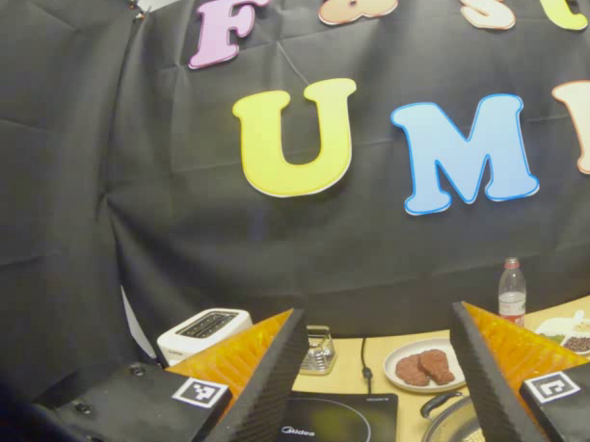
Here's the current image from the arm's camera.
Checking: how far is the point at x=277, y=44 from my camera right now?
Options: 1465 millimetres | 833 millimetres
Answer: 833 millimetres
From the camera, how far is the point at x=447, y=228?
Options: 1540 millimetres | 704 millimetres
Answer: 704 millimetres
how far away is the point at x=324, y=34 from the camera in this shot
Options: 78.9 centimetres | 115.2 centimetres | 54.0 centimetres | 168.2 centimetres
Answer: 78.9 centimetres
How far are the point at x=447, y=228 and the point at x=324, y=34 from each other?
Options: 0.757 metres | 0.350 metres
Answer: 0.757 metres
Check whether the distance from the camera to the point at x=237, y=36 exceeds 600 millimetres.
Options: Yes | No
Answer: Yes
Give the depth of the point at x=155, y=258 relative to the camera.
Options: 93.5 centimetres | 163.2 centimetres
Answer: 93.5 centimetres
